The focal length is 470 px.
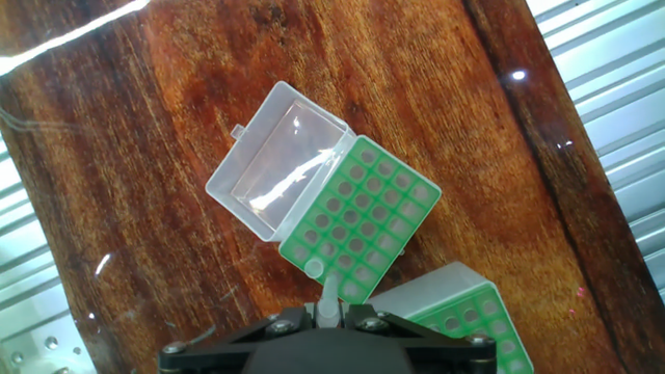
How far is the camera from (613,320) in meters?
0.51

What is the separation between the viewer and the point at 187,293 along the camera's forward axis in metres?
0.54

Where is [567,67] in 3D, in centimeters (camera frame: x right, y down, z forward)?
(25.0, -12.5, 50.8)

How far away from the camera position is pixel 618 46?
0.51 meters

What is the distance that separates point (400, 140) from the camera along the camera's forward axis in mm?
520

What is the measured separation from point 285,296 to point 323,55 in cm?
27.4

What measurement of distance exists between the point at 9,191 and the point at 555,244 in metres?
0.62

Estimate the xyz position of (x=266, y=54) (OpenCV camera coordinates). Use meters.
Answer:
(-0.077, -0.144, 0.528)

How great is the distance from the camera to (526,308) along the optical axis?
51.2 centimetres

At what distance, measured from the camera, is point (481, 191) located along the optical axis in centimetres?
51.5

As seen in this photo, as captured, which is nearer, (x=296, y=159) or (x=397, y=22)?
(x=296, y=159)

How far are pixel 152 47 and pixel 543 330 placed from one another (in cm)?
53.7

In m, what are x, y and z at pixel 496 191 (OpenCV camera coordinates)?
(0.176, 0.010, 0.514)

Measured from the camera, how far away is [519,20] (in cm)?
51.0

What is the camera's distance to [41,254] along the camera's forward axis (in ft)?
1.79

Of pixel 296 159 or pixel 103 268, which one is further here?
pixel 103 268

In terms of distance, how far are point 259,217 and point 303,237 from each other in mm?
80

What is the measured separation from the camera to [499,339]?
15.31 inches

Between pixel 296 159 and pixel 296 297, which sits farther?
pixel 296 297

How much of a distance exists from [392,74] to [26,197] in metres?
0.44

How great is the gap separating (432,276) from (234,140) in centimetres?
26.4
